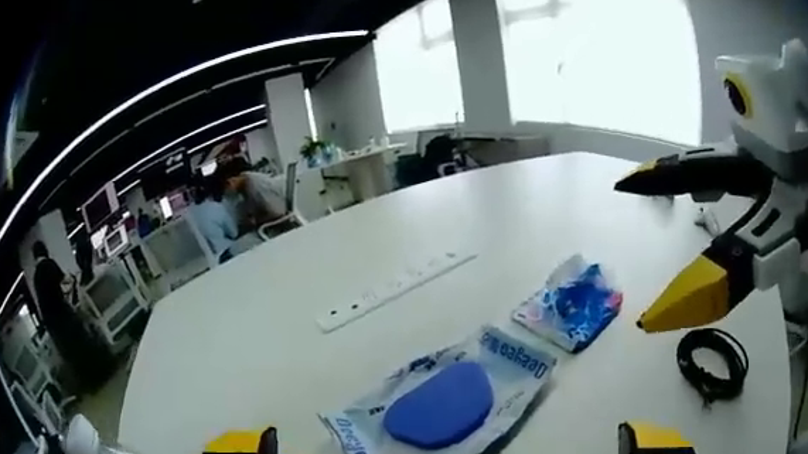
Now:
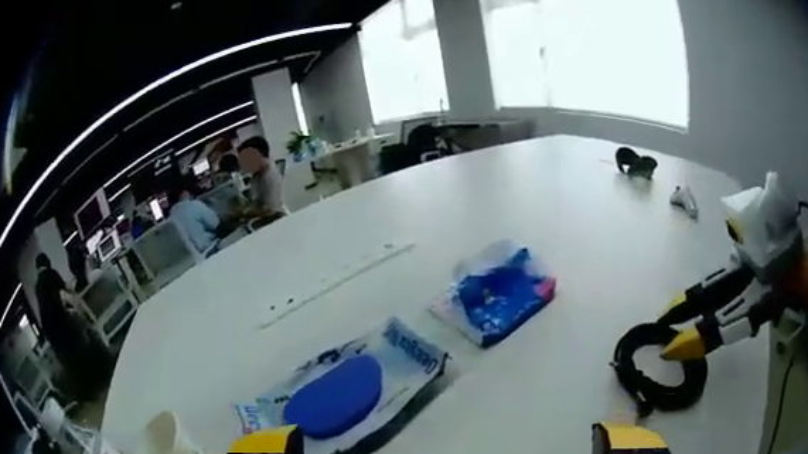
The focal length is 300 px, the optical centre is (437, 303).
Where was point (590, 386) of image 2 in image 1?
[665, 384]
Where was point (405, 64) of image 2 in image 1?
[421, 74]
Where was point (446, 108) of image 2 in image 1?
[461, 120]
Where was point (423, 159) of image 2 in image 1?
[441, 170]
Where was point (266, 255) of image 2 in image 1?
[308, 258]
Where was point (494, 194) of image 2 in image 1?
[538, 210]
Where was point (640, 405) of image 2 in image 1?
[705, 395]
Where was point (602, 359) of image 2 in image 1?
[668, 361]
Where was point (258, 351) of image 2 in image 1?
[327, 358]
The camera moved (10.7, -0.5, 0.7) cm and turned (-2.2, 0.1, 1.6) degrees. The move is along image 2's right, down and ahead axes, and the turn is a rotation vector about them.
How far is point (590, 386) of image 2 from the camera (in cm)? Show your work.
In image 1: (665, 384)
Lens distortion: too large to triangulate
Depth by eye ≈ 24.3 cm
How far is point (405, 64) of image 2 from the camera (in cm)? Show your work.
In image 1: (421, 74)
Lens distortion: too large to triangulate
Depth by eye ≈ 275.9 cm
